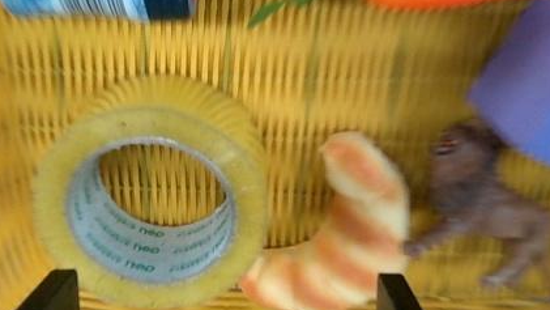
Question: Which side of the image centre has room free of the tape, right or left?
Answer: right

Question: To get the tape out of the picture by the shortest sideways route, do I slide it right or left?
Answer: left

